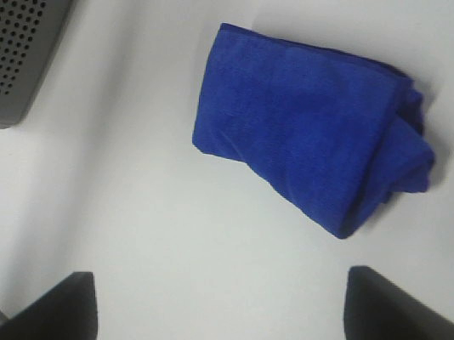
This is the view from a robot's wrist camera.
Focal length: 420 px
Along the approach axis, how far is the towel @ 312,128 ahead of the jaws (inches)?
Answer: 7.2 inches.
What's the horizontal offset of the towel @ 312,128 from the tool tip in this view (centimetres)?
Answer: 6.8 centimetres to the right.
